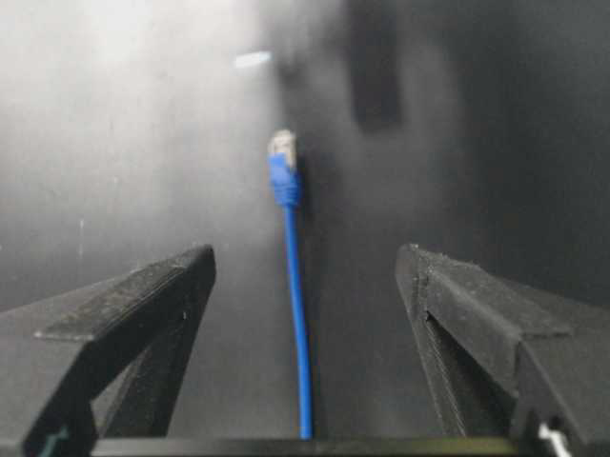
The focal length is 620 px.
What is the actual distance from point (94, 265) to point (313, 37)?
0.517 feet

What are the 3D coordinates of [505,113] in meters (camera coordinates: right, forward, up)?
(0.095, 0.289, 0.058)

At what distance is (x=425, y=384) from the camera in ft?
0.855

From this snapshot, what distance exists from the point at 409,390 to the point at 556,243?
91mm

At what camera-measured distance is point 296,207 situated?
290 mm

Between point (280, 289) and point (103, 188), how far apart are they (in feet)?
0.346

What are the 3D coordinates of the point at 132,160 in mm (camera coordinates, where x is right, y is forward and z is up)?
(-85, 312, 39)

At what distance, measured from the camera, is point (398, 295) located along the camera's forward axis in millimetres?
273

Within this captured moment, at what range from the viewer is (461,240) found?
0.276 meters

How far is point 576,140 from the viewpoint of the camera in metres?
0.281

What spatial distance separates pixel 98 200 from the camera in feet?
1.012

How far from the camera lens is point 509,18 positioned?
11.91 inches

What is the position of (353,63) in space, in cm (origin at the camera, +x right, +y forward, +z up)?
(2.6, 30.9, 8.7)

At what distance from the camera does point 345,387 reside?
0.266m

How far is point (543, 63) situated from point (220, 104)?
6.21 inches

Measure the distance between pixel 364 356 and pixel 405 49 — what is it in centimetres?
15.2

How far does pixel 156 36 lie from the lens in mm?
331

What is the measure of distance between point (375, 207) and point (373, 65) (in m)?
0.075
